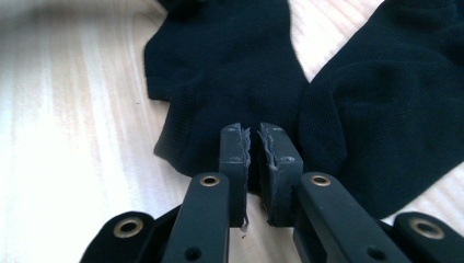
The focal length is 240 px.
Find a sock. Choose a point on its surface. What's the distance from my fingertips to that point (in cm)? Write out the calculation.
Where the fingertips would meet: at (250, 145), depth ~ 11.2 cm
Sock: at (222, 68), depth ~ 12.6 cm
Forward = object depth - fingertip depth = 12.6 - 11.2 = 1.4 cm
Right of the fingertips ~ -1.3 cm
Down from the fingertips ~ -4.0 cm
Total distance = sqrt(forward**2 + right**2 + down**2) = sqrt(1.4**2 + (-1.3)**2 + (-4.0)**2) = 4.4 cm
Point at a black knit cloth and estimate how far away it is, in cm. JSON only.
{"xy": [372, 124], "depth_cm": 9.2}
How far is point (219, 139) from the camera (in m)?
0.097
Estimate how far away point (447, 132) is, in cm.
10.6
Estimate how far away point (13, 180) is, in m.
0.132
